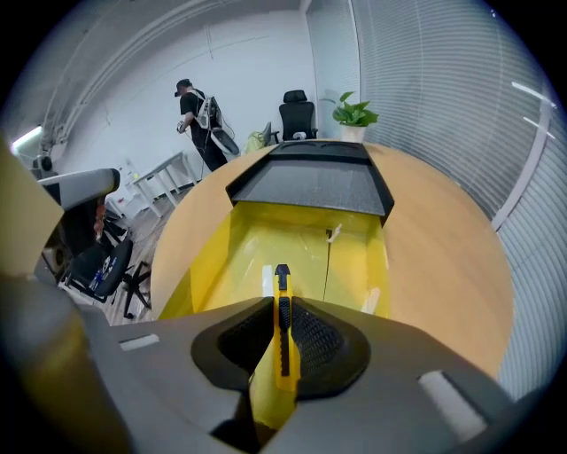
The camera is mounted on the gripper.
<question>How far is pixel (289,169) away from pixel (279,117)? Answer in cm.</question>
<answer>I get 225.0 cm.</answer>
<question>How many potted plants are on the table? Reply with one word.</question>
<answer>One</answer>
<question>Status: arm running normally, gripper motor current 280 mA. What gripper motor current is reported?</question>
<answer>280 mA</answer>
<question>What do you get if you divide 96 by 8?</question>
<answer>Dividing 96 by 8 gives 12.</answer>
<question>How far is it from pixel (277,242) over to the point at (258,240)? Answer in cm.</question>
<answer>Just about 3.1 cm.</answer>
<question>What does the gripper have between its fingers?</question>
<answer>It is holding a slim yellow and black tool that looks like a utility knife.</answer>
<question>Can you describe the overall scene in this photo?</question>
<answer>The view is from a gripper over a round wooden table, with a yellow and black open container in front of it. A potted plant sits at the far side of the table, with window blinds to the right. In the background, a person in dark clothes and a cap stands near a white wall, and there are black office chairs around the room.</answer>
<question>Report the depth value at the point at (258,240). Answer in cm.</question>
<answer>20.2 cm.</answer>
